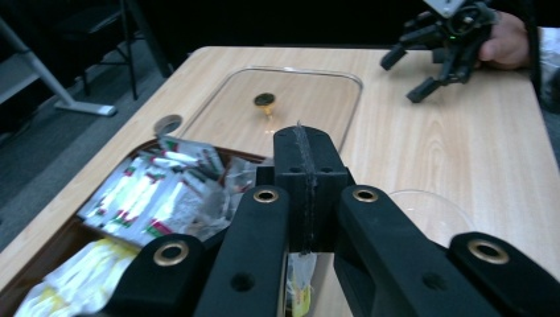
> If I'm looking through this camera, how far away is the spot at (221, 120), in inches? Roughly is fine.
Approximately 18 in.
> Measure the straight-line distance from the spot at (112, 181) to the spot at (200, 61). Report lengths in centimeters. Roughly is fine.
Somewhere around 36 cm.
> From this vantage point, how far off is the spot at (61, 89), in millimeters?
I'd say 1923 mm.
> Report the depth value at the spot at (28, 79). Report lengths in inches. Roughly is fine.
It's about 74 in away.
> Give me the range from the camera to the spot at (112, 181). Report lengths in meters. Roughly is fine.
That's 0.32 m.
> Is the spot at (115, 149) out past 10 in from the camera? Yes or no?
yes
